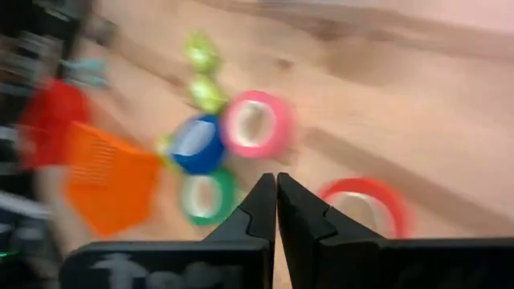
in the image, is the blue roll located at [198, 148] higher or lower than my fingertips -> higher
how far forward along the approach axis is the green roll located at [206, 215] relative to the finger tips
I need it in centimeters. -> about 12.2 cm
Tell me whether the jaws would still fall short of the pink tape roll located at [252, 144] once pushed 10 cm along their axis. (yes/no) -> yes
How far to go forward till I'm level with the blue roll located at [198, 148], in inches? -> about 5.3 in
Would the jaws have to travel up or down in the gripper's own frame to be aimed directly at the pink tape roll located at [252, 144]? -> down
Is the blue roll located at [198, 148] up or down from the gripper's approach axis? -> down
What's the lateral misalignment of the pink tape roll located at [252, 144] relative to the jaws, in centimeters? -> left by 1.4 cm
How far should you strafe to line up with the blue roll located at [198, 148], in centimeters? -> left by 6.5 cm
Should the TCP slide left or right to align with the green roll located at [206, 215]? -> left
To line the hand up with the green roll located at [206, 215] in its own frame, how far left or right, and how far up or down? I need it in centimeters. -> left by 6.1 cm, down by 10.2 cm
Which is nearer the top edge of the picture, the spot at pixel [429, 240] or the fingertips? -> the fingertips
